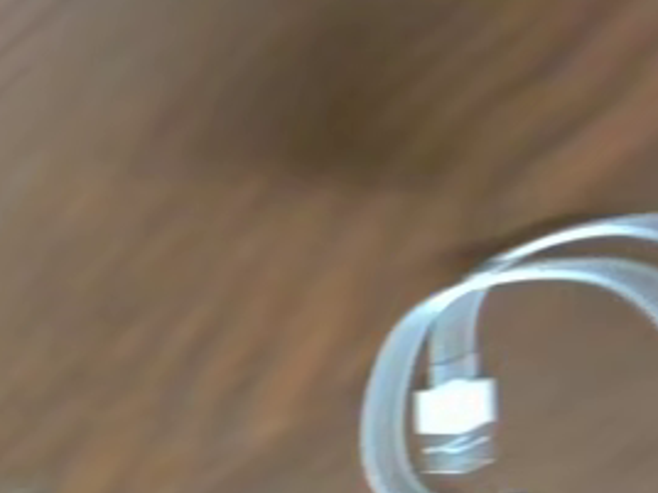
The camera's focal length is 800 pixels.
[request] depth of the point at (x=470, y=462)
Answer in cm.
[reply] 25.7 centimetres
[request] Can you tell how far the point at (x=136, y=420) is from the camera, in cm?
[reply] 28.4 centimetres
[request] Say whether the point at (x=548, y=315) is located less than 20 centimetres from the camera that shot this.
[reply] No
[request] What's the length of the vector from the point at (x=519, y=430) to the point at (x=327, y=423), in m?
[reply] 0.060 metres
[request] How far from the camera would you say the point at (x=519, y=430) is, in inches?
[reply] 10.1 inches
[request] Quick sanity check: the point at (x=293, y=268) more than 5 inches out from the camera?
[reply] Yes
